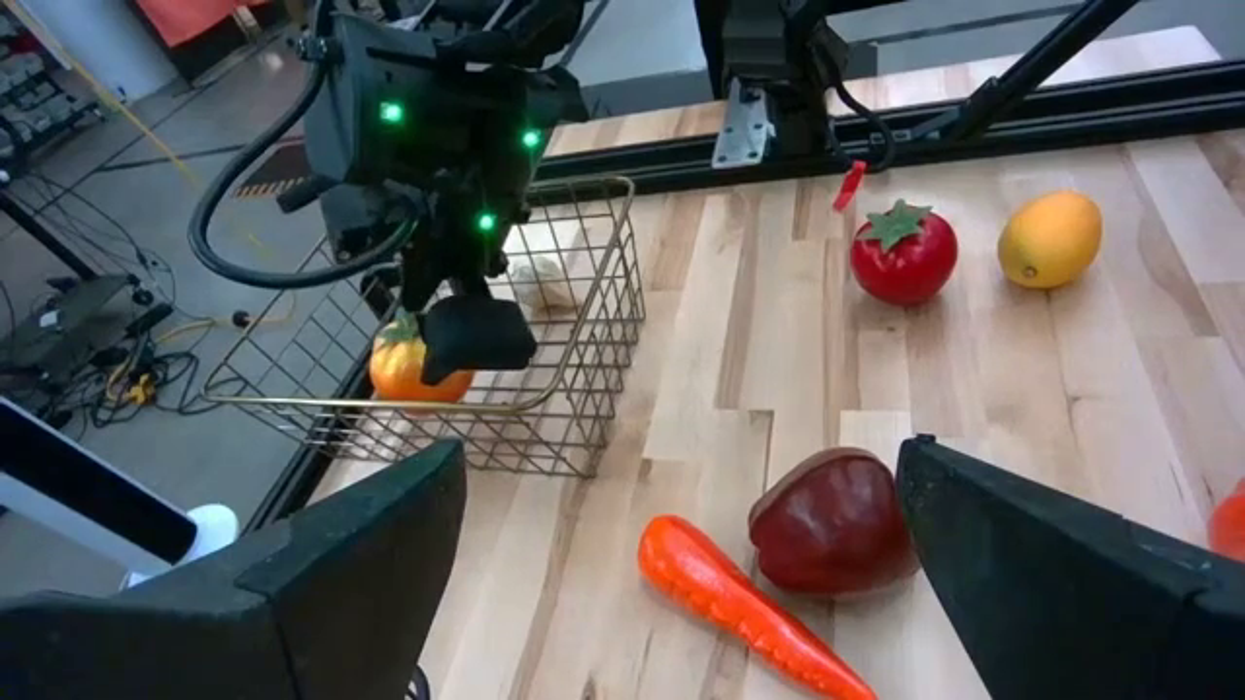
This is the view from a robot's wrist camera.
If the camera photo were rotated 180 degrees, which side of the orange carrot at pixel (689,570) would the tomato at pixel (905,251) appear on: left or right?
left
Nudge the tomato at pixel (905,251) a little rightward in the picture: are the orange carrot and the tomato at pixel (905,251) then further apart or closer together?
further apart
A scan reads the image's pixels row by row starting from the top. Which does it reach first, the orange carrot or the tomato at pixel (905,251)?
the tomato
